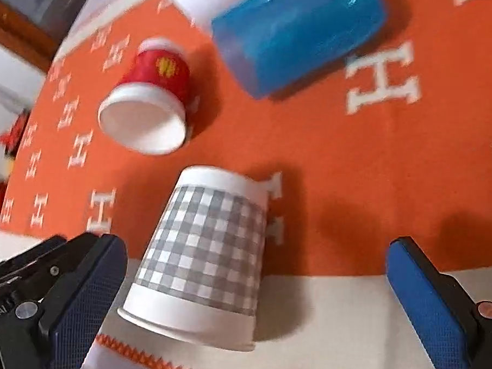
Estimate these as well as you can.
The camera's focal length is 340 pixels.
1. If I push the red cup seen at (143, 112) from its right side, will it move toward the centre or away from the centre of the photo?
away from the centre
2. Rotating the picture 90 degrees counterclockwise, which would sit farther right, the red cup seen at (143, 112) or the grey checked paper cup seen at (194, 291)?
the grey checked paper cup
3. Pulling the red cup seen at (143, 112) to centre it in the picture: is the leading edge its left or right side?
right
